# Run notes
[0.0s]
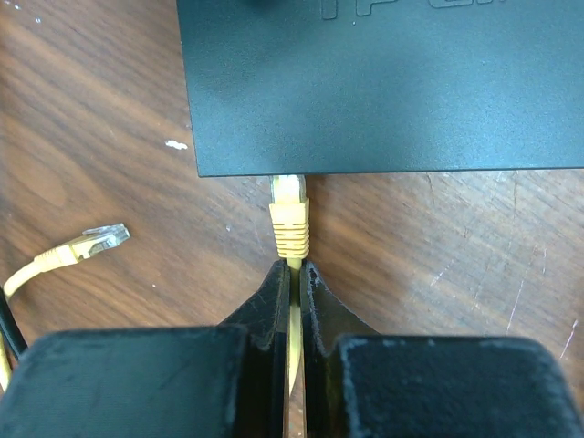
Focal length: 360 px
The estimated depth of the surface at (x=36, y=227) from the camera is 173 mm.
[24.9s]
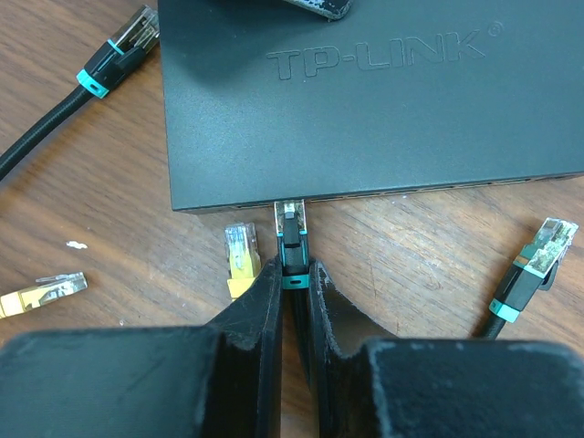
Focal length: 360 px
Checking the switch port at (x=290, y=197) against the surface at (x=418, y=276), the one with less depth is the switch port at (x=290, y=197).
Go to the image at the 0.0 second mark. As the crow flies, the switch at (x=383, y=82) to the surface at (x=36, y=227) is 174 mm.
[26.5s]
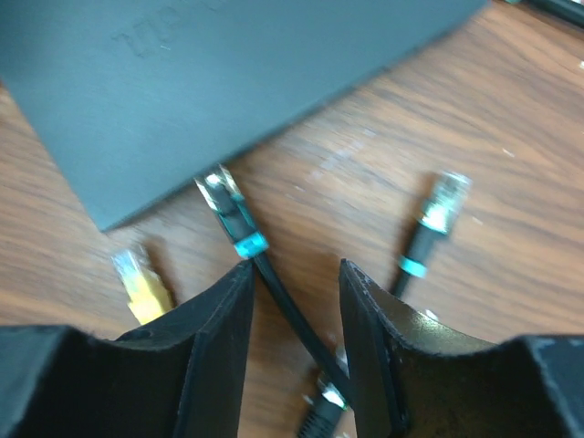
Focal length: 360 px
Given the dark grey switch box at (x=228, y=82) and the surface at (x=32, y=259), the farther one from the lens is the surface at (x=32, y=259).
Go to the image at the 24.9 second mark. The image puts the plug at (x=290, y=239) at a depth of 136 mm.
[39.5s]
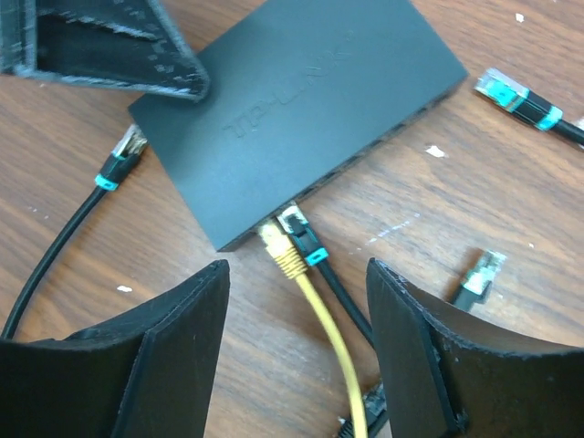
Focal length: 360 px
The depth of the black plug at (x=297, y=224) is 192 mm.
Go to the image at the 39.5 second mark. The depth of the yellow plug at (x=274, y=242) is 195 mm.
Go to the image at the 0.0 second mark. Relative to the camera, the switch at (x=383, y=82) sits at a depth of 97 mm.
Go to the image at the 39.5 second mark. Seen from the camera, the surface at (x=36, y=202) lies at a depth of 236 mm.
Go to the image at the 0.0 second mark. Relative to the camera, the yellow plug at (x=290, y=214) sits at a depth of 125 mm.
